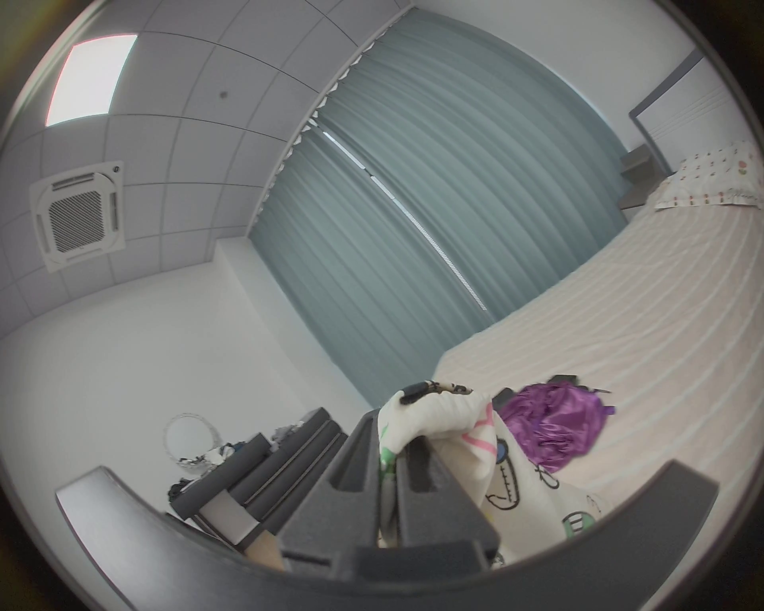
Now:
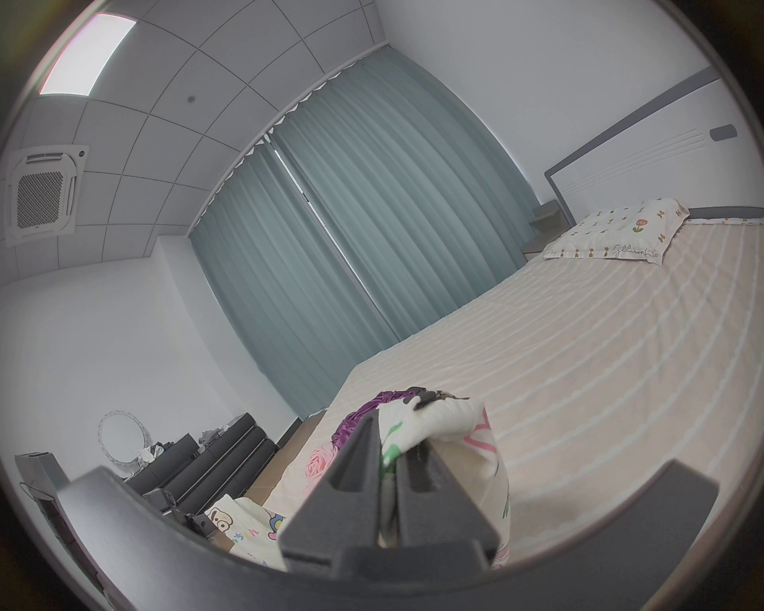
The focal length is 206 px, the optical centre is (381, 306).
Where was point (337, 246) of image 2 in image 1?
[412, 220]
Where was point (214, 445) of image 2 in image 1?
[287, 442]
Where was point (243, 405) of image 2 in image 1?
[317, 400]
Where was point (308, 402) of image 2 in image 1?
[382, 393]
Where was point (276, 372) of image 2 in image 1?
[352, 364]
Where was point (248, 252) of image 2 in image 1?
[313, 242]
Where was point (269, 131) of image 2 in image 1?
[313, 116]
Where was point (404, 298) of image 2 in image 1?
[496, 272]
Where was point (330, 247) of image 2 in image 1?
[404, 222]
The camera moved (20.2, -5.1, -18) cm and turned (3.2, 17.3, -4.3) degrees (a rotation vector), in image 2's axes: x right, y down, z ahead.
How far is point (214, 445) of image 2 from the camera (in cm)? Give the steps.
In image 1: (287, 442)
Lens distortion: too large to triangulate
Depth by eye ≈ 130.1 cm
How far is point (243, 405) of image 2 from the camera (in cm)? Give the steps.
In image 1: (317, 400)
Lens distortion: too large to triangulate
Depth by eye ≈ 181.7 cm
